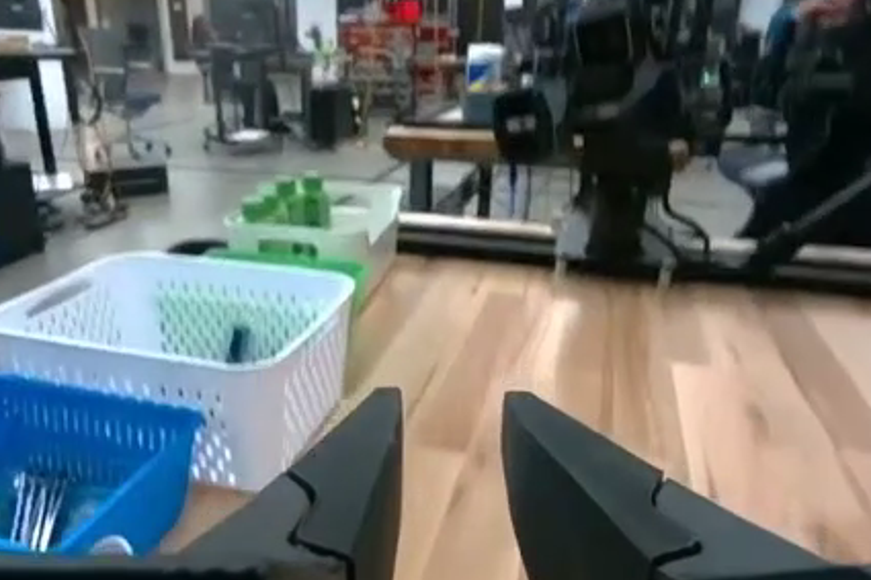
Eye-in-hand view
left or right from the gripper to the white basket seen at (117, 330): left
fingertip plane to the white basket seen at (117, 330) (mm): 369
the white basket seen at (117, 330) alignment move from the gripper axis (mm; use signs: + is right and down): [-219, 127]
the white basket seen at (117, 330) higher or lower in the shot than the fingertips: higher
